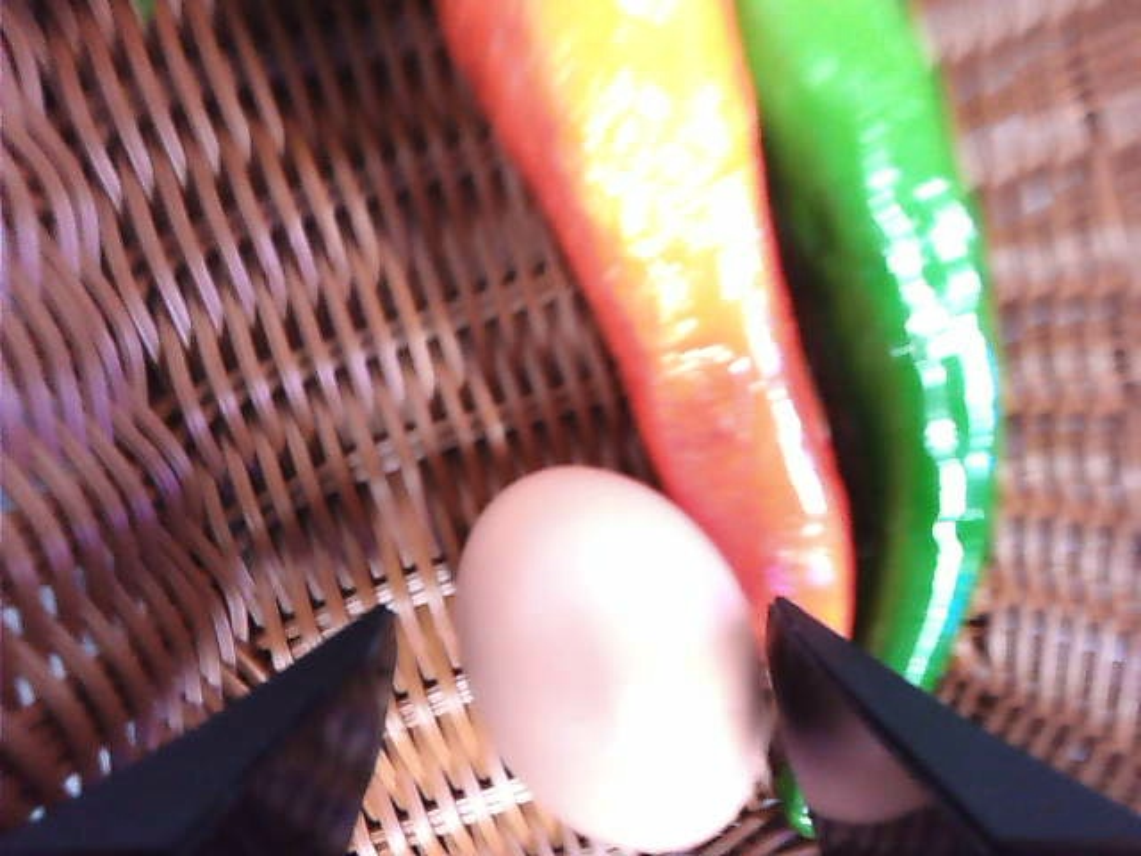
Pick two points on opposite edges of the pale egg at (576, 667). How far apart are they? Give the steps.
Actual span ≈ 4.2 cm
Edge pixels: (473, 691), (750, 629)
Apparent span = √((750 − 473)² + (691 − 629)²) = 284 px
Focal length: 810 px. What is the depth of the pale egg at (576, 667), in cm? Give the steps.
Depth = focal length × actual span / apparent span = 810 × 4.2 / 284 = 12.0 cm
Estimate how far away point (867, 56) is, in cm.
11.6
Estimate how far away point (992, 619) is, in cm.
17.1
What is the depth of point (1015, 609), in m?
0.167
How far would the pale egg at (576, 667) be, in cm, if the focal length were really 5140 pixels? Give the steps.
Depth = focal length × actual span / apparent span = 5140 × 4.2 / 284 = 76.0 cm
